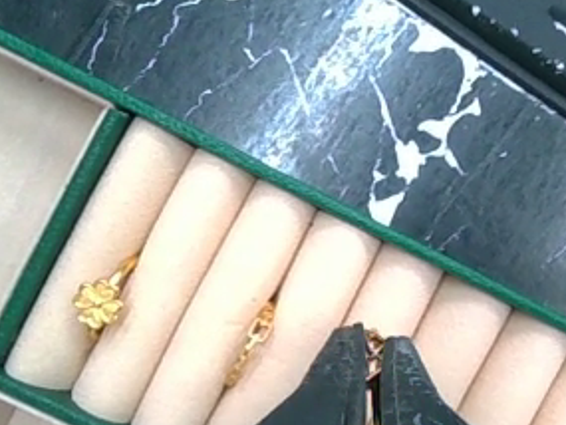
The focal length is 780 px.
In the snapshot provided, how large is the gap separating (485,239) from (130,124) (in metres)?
0.087

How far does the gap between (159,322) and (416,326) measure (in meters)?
0.057

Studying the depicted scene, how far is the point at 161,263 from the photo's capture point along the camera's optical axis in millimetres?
174

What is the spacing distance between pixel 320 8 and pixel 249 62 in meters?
0.022

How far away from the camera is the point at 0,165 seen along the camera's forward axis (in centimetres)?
19.3

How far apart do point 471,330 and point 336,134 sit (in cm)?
5.8

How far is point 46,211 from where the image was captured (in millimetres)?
192

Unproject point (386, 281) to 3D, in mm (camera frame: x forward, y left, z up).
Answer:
(171, -23, -15)

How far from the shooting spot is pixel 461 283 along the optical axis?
0.558ft

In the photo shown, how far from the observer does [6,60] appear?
0.635 ft

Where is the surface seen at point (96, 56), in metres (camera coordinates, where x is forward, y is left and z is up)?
(0.196, 0.044, 0.037)

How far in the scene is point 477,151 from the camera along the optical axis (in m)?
0.187

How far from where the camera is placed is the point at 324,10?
191mm

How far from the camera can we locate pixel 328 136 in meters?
0.190

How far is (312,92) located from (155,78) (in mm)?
38

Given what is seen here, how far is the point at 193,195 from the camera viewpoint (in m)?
0.174

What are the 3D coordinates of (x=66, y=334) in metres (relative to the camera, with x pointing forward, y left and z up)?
(0.174, 0.046, -0.027)

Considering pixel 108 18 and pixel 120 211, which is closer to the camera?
pixel 120 211

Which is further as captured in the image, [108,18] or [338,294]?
[108,18]
